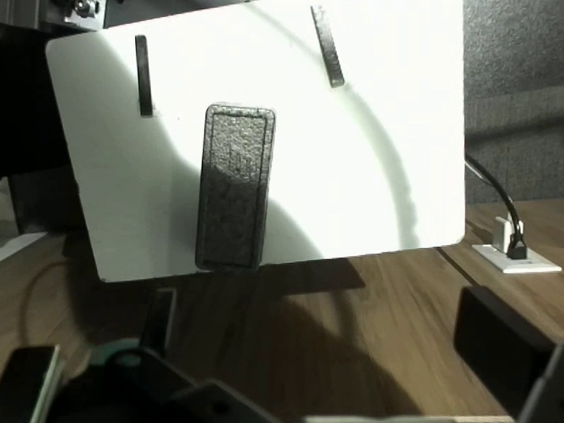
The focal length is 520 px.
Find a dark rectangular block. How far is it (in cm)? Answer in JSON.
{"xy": [235, 187], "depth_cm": 39.0}
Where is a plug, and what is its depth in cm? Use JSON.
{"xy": [517, 248], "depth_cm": 87.2}
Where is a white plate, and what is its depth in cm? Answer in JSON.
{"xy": [361, 184], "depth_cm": 39.1}
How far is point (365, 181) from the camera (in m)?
0.39
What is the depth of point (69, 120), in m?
0.41
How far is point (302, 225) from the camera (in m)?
0.40
